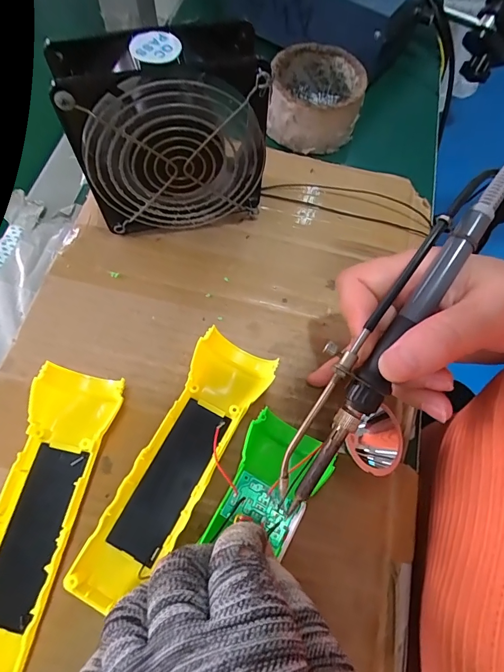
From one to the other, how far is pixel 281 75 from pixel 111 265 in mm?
251

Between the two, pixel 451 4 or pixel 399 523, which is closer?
pixel 399 523

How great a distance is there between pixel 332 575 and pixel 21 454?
0.628ft

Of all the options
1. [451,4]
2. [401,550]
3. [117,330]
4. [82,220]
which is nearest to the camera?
[401,550]

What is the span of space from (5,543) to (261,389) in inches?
6.56

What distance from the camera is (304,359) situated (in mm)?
281

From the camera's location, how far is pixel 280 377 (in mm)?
273

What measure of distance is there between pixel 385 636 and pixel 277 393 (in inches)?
5.89

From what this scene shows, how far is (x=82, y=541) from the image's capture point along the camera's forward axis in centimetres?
22.4

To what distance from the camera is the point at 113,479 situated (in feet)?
0.784

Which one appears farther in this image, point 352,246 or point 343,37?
point 343,37

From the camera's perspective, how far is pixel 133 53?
0.213 meters

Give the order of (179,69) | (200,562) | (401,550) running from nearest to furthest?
(200,562) → (179,69) → (401,550)

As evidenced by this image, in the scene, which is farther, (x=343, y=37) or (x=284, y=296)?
(x=343, y=37)

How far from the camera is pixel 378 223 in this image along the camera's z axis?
1.081 ft

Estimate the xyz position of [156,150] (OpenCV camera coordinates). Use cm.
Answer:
(-6.0, -11.6, 24.4)

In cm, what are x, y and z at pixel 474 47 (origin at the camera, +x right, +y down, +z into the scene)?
(23.7, -30.8, 41.8)

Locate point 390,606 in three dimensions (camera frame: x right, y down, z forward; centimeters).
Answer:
(8.0, 15.6, 22.6)

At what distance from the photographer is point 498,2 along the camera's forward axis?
0.407 metres

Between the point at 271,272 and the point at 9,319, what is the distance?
0.642ft

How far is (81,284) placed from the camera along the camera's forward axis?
0.291m

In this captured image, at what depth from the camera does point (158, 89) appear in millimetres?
213

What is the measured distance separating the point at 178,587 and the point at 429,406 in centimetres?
15.1
